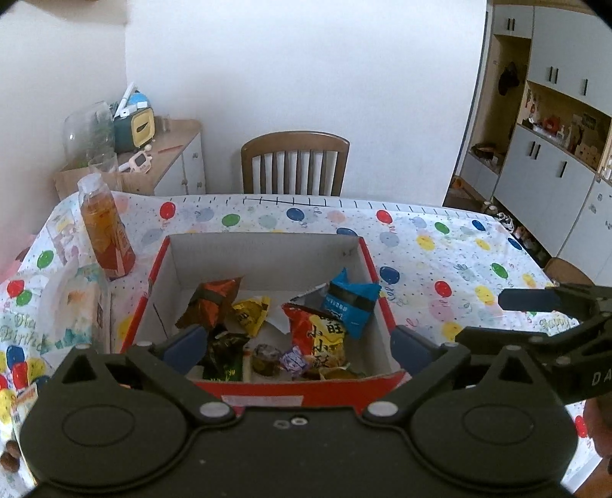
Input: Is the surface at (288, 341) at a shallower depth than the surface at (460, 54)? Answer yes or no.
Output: yes
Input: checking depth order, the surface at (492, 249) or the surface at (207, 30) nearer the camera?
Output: the surface at (492, 249)
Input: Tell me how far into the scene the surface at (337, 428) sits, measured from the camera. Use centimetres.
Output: 5.4 cm
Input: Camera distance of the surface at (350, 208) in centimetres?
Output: 65.0 cm
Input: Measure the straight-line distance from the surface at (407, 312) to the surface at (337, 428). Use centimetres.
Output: 40.5 cm
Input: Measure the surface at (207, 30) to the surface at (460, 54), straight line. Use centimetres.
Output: 110.3 cm
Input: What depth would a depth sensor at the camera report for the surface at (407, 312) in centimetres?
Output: 42.4 cm
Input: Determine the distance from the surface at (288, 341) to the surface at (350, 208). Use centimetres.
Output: 38.5 cm
